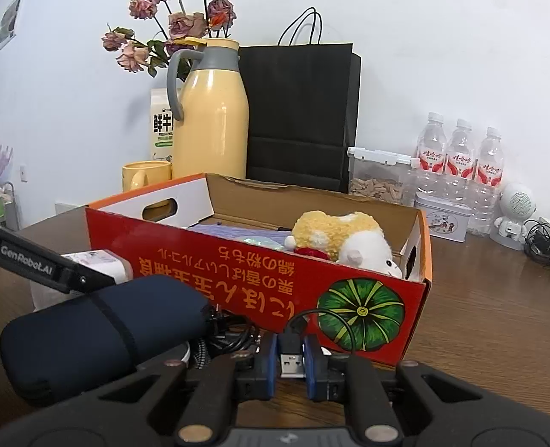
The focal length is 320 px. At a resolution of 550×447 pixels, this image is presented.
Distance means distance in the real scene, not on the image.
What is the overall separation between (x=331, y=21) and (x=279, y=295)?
0.658 meters

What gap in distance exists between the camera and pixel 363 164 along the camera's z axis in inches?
21.28

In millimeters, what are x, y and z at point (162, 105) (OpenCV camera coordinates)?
(-243, -261, 623)

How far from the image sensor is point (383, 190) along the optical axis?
1.747 ft

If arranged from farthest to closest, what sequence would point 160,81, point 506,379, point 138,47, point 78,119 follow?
1. point 78,119
2. point 160,81
3. point 138,47
4. point 506,379

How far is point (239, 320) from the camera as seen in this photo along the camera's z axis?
0.748 ft

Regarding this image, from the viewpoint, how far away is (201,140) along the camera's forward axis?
52.0 centimetres

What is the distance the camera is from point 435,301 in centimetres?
29.5

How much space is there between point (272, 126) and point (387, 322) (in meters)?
0.507

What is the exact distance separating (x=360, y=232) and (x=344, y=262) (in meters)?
0.050

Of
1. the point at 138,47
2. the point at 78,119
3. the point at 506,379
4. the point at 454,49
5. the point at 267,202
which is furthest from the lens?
the point at 78,119

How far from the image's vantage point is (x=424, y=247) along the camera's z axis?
0.243m

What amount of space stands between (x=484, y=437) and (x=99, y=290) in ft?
0.710

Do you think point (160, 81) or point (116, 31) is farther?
point (160, 81)

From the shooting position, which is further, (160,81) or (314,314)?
(160,81)

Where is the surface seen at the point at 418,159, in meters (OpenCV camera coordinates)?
(0.268, -0.129, 0.551)

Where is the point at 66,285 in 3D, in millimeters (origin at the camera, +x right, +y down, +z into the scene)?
(-130, 34, 163)

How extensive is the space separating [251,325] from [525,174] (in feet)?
2.162

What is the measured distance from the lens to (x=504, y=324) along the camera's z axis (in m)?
0.253

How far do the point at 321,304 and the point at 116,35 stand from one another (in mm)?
793

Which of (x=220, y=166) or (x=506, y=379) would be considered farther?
(x=220, y=166)

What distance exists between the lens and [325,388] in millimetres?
85

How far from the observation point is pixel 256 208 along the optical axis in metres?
0.471
